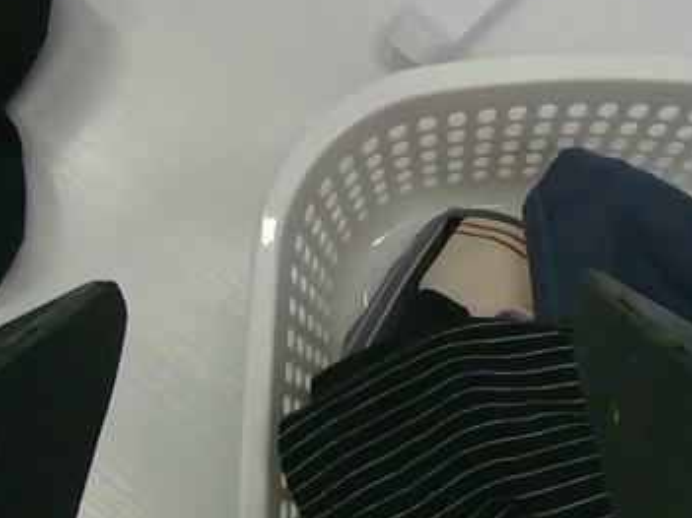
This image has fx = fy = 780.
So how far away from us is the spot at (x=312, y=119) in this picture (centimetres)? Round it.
It's roughly 37 centimetres from the lens.
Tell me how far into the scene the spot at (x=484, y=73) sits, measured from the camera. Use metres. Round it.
It's about 0.28 metres away.
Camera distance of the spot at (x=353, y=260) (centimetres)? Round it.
Close to 34 centimetres.
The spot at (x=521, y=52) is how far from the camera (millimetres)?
About 371 millimetres.
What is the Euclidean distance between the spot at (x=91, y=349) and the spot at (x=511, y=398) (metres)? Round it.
About 0.12 metres, straight-line.
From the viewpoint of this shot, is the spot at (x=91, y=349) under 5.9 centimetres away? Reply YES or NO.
NO
